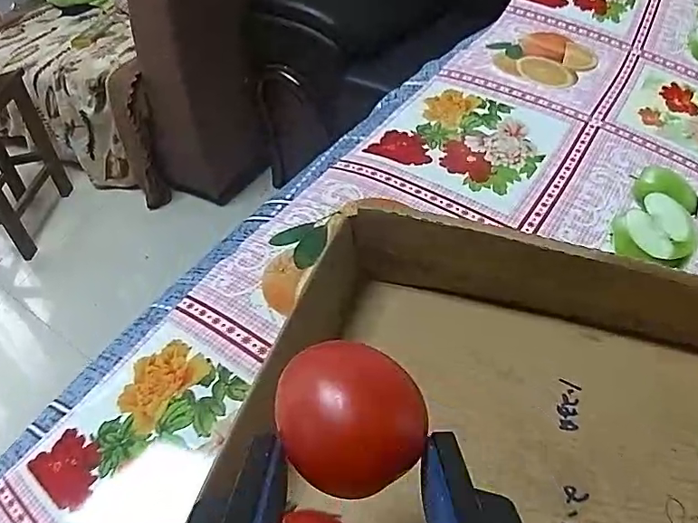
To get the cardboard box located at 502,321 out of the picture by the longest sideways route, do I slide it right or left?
left
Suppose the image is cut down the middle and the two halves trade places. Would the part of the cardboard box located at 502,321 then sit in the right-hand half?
no
